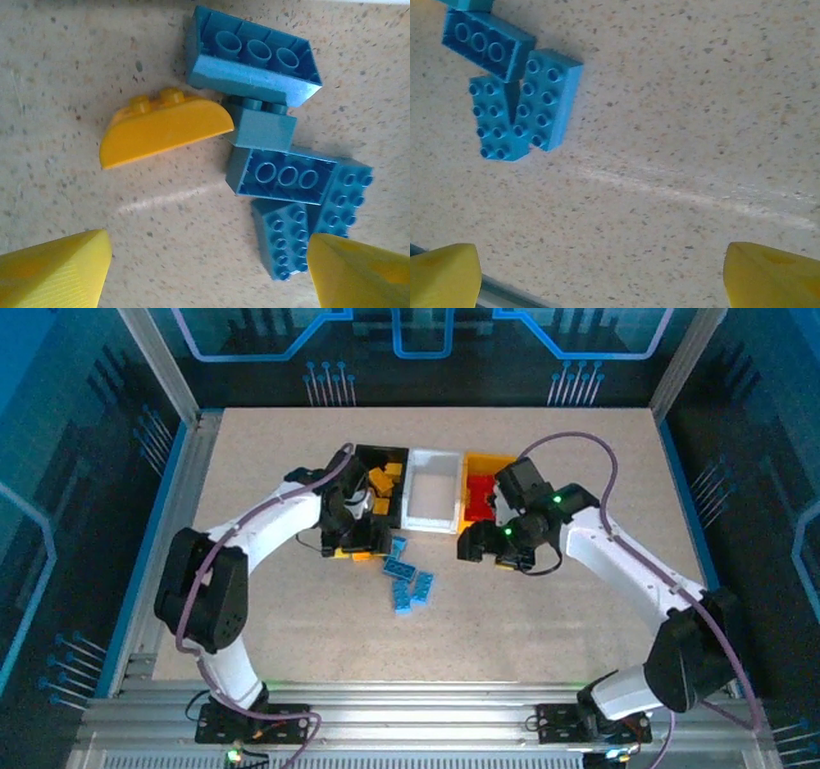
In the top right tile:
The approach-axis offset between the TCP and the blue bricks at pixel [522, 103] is 5.9 in.
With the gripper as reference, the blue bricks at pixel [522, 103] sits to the left.
